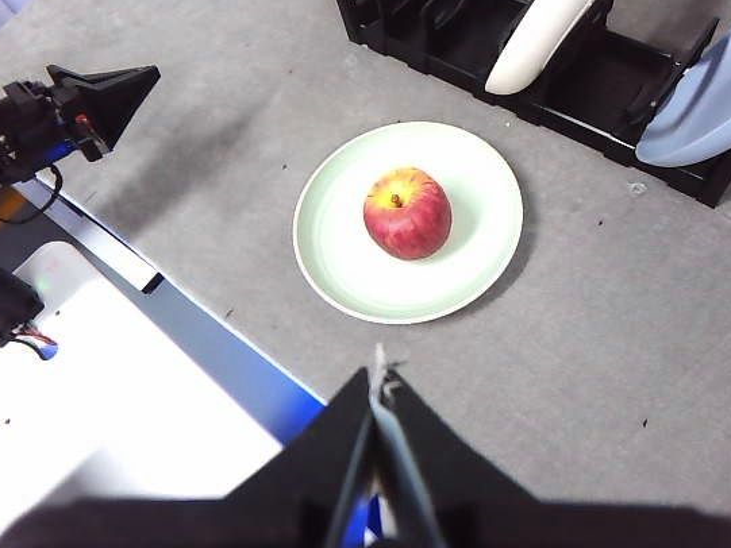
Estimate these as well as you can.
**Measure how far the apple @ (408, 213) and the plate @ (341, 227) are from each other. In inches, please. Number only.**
3.9

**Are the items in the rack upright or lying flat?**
Upright

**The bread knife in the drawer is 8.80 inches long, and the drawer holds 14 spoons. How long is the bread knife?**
The bread knife is 8.80 inches long.

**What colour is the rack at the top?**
Black

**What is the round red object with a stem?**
It is an apple.

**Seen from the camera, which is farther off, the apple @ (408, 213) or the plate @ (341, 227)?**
plate

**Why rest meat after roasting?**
Resting lets the juices settle so the meat stays moist when it is cut.

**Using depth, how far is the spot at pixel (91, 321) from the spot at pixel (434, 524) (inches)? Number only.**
22.6

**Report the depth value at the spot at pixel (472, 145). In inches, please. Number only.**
21.4

